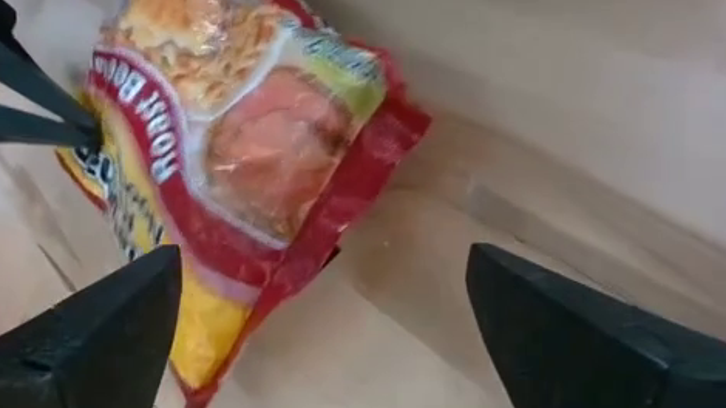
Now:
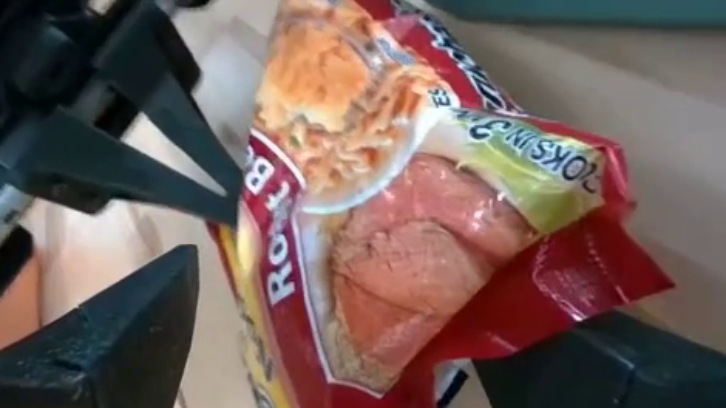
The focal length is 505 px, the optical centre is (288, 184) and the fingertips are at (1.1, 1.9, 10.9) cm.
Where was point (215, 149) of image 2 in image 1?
[41, 80]
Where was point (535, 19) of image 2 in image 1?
out of view
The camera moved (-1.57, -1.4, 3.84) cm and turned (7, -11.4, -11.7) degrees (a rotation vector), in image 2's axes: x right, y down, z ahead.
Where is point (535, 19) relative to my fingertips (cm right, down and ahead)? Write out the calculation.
Match in image 1: out of view, so can't triangulate
Estimated depth: about 14.2 cm
Right of the camera = (x - centre x) * depth / focal length = (535 - 288) * 14.2 / 505 = 6.9 cm
Down from the camera = (y - centre y) * depth / focal length = (19 - 184) * 14.2 / 505 = -4.6 cm
Offset = (right, down, depth) - fingertips = (6.9, -4.6, 14.2) - (1.1, 1.9, 10.9) = (5.8, -6.5, 3.3) cm
Between the fingers? no
